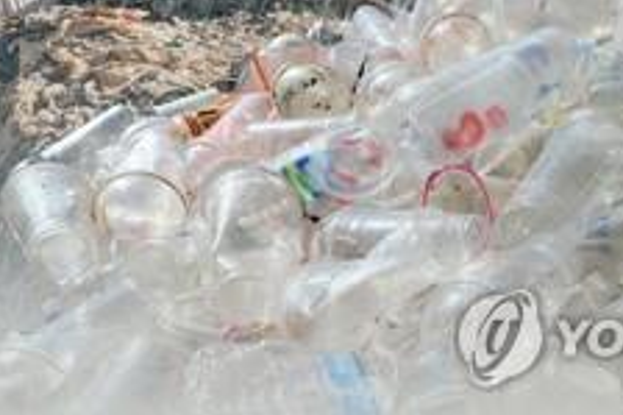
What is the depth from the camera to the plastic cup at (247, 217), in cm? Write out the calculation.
Edge pixels: (202, 220), (307, 220)
Physical span parallel to the image plane ≈ 22.4 cm
Apparent span = 307 - 202 = 105 px
Focal length ≈ 1250 px
Distance from the camera = focal length × physical span / apparent span = 1250 × 22.4 / 105 = 266.7 cm
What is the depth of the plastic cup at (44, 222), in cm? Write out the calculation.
Edge pixels: (56, 161), (57, 285)
Physical span parallel to the image plane ≈ 30.7 cm
Apparent span = √((57 - 56)² + (285 - 161)²) = 124 px
Distance from the camera = focal length × physical span / apparent span = 1250 × 30.7 / 124 = 309.5 cm
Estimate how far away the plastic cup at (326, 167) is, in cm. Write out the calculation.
Edge pixels: (290, 189), (387, 146)
Physical span parallel to the image plane ≈ 23.5 cm
Apparent span = √((387 - 290)² + (189 - 146)²) = 106 px
Distance from the camera = focal length × physical span / apparent span = 1250 × 23.5 / 106 = 277.1 cm
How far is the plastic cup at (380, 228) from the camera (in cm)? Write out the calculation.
Edge pixels: (315, 237), (480, 221)
Physical span parallel to the image plane ≈ 34.1 cm
Apparent span = √((480 - 315)² + (237 - 221)²) = 166 px
Distance from the camera = focal length × physical span / apparent span = 1250 × 34.1 / 166 = 256.8 cm
